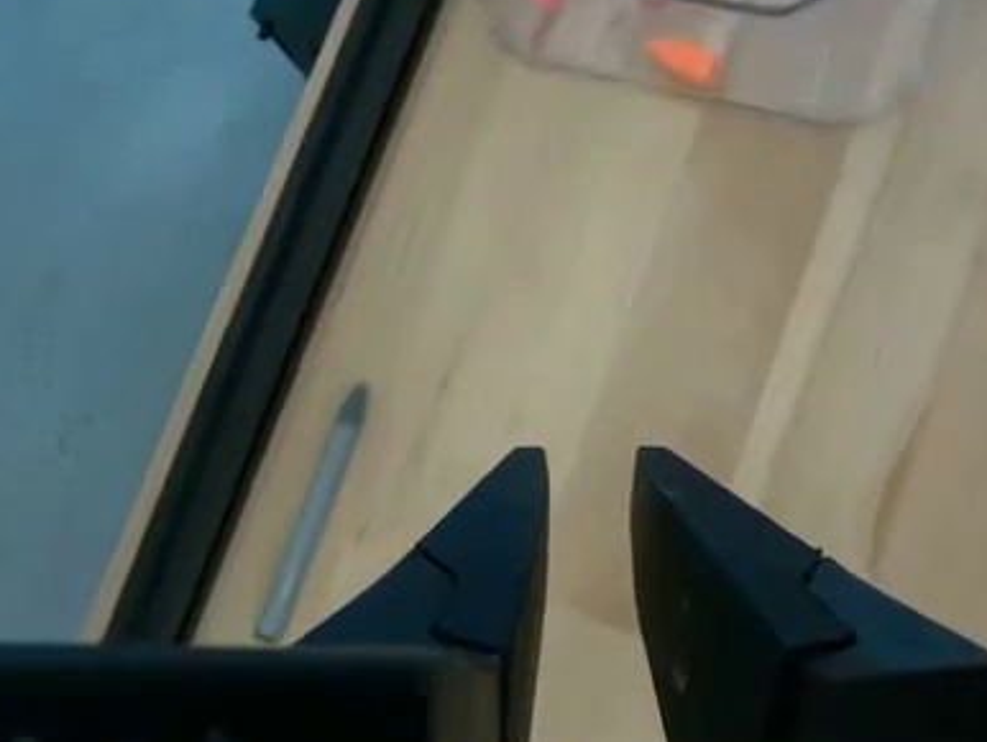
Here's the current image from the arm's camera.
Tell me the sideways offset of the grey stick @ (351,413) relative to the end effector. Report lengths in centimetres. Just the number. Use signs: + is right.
-6.5
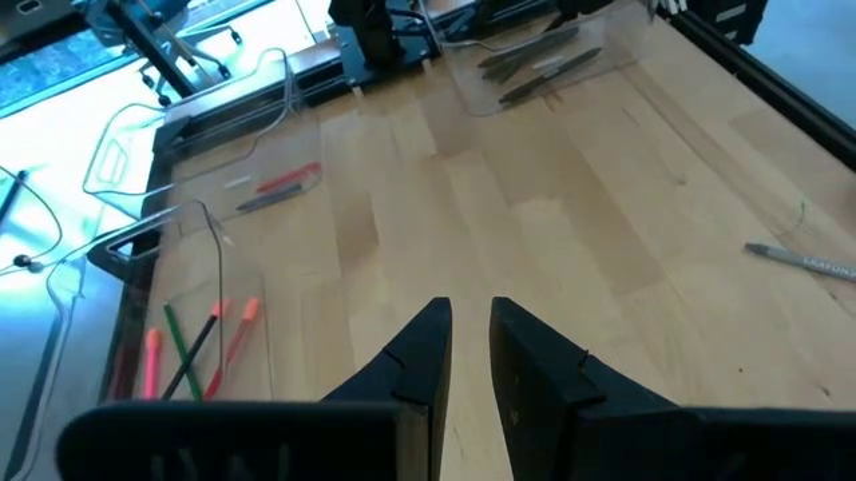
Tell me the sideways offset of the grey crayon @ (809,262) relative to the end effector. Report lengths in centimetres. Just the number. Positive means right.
+28.7
